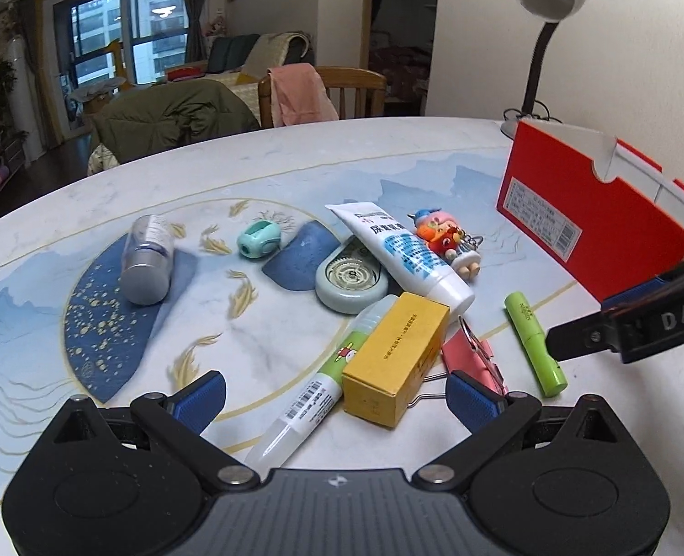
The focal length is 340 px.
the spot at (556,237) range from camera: 284 millimeters
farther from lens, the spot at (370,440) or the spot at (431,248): The spot at (431,248)
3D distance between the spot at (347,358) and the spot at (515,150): 274 millimeters
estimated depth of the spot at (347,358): 181 millimeters
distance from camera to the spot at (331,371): 175 millimeters
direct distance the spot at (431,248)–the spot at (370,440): 149 millimeters
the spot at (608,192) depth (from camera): 216 millimeters
